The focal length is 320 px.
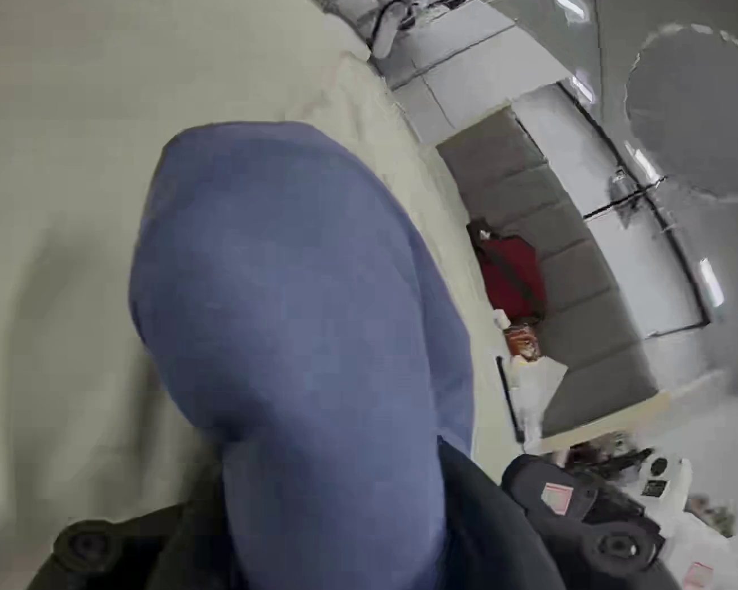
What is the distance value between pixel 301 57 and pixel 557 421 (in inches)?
37.65

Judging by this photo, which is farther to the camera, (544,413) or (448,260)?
(544,413)

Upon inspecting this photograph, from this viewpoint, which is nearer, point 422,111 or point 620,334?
point 620,334

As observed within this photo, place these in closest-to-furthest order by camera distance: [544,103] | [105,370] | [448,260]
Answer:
[105,370] → [448,260] → [544,103]

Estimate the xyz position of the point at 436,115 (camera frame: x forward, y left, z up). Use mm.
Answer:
(2640, -639, 1663)

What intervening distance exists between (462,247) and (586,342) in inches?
17.24

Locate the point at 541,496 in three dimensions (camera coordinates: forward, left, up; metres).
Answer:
(0.148, -0.102, -0.120)

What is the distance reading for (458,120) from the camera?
2.494 m

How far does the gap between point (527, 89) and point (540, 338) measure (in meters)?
2.452

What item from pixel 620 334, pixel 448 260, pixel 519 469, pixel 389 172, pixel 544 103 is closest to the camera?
pixel 519 469

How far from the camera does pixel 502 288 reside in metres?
0.773

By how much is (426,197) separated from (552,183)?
586 millimetres

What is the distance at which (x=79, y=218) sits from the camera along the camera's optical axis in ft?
0.256

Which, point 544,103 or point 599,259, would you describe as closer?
point 599,259

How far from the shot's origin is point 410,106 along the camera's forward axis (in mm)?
2833

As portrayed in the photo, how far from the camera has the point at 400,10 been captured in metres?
1.720

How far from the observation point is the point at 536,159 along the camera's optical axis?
3.081 feet

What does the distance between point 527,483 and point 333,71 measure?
1.860 ft

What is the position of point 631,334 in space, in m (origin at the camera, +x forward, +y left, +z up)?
(0.664, -0.695, -0.110)

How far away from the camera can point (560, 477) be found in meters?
0.158

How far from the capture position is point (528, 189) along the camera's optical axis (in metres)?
0.930

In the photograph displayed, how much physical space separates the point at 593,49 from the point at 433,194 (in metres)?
8.990

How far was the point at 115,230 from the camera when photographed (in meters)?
0.089
